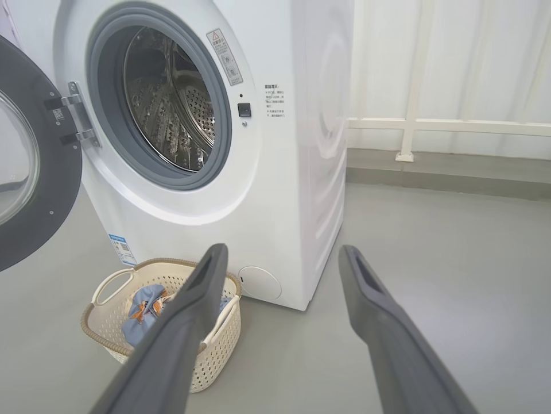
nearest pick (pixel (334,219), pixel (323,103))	Pixel (323,103)
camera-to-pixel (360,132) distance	54.2 in
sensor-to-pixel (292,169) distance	18.5 in
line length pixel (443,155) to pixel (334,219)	31.2 in
